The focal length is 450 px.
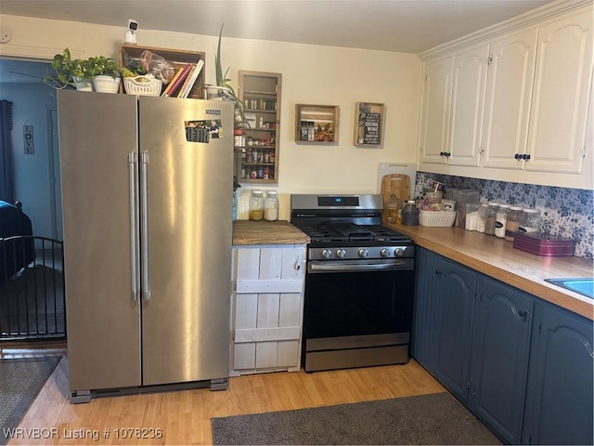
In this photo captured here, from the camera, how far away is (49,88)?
5.56 meters

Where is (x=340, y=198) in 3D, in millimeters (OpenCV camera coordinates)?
(324, -185, 3363)

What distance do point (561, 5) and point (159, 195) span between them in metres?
2.22

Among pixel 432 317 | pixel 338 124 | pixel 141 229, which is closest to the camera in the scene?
pixel 141 229

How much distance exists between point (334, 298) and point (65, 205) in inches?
63.7

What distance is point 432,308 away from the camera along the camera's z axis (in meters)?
2.79

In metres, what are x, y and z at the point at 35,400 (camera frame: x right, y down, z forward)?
(-1.43, 0.97, 2.45)

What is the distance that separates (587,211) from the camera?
244 cm

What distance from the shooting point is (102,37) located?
115 inches

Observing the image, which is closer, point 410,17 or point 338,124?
point 410,17

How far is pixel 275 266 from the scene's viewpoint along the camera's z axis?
2709 mm

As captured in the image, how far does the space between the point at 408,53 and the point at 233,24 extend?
1.40 metres

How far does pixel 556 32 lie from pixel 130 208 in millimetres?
2342

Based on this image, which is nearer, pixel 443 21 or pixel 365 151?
pixel 443 21

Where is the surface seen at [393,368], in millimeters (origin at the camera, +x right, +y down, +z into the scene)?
(637, 964, 2973)

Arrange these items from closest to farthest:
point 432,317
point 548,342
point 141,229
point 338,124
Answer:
point 548,342 < point 141,229 < point 432,317 < point 338,124

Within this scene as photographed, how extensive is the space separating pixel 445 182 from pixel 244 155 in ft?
5.34

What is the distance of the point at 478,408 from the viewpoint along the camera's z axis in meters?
2.36

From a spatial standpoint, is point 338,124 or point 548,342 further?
point 338,124

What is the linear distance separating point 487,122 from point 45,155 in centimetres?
528

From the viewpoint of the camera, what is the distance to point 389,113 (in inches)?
137

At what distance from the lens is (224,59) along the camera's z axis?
3109 millimetres

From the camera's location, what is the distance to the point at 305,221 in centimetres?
329
